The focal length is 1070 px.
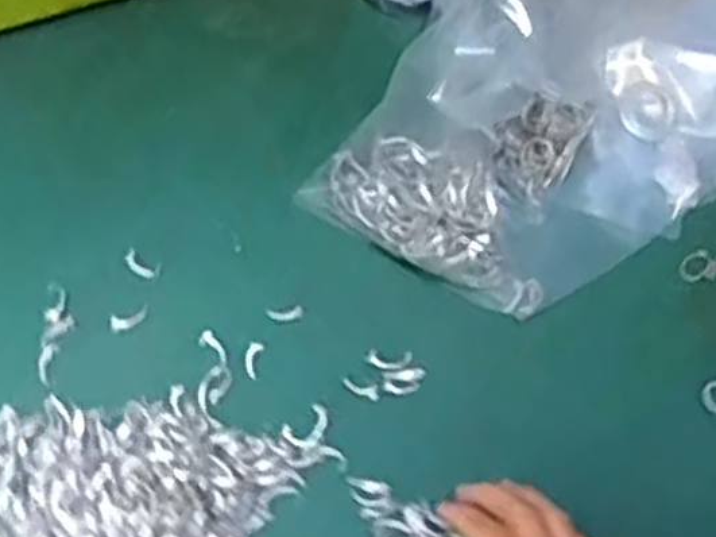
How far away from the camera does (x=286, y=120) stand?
69.7 centimetres

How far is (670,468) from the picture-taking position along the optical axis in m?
0.557

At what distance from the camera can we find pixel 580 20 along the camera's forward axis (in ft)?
2.005

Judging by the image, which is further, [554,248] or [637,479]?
[554,248]

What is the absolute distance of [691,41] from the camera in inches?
26.48

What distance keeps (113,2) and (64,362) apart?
25.7 cm

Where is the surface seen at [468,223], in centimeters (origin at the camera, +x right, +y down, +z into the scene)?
(6.3, -2.6, 60.4)

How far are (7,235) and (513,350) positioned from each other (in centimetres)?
30.0

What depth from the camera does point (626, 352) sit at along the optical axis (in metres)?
0.590

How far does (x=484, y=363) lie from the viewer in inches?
23.03

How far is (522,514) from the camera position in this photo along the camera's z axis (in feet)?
1.628

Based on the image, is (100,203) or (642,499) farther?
(100,203)

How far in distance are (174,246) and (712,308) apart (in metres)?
0.313

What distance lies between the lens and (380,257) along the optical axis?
625 millimetres

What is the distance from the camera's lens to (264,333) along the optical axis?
23.46 inches

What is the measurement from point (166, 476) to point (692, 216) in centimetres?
33.8

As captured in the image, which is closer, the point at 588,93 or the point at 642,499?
the point at 642,499

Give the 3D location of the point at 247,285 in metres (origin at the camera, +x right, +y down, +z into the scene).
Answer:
(-0.062, 0.009, 0.614)

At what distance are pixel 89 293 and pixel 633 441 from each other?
30.8 cm

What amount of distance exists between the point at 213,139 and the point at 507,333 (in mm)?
227

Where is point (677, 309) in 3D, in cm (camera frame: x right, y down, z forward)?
(18.4, 2.4, 60.4)
